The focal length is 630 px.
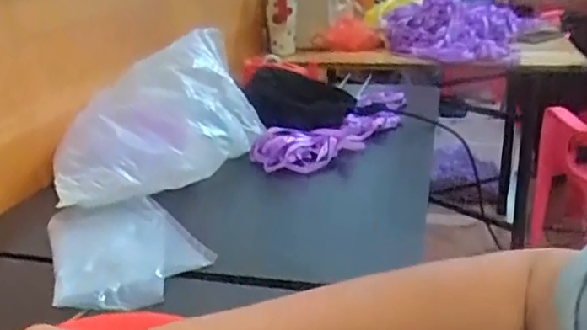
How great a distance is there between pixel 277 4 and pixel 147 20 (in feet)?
1.660

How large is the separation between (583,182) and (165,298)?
74.96 inches

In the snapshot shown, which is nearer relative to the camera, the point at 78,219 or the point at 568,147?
the point at 78,219

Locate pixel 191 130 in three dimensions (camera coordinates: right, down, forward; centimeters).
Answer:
(-13.0, -4.3, 79.4)

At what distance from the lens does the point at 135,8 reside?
1.127 meters

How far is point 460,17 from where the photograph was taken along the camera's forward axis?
6.011ft

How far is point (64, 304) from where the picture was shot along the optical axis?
544 millimetres

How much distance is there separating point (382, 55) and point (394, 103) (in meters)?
0.587

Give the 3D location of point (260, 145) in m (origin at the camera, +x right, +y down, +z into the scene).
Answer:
(-0.048, -0.029, 0.905)

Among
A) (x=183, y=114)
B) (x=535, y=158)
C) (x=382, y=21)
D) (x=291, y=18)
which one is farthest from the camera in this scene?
(x=535, y=158)

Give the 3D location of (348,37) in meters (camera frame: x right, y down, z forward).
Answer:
(0.156, -0.360, 1.765)

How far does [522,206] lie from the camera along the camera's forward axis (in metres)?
2.301

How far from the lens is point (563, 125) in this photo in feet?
6.400

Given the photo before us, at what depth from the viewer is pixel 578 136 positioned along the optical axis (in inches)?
78.18

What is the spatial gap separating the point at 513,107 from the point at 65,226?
163.4 centimetres

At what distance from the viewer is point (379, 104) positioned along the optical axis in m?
1.182

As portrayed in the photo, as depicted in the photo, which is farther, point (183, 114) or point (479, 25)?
point (479, 25)

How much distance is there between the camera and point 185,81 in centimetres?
84.7

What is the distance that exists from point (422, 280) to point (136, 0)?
877mm

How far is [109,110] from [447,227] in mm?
1743

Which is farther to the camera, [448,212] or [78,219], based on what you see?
[448,212]

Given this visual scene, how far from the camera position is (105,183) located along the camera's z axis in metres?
0.708

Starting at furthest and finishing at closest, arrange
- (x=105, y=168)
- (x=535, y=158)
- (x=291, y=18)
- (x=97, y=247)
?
(x=535, y=158) > (x=291, y=18) > (x=105, y=168) > (x=97, y=247)
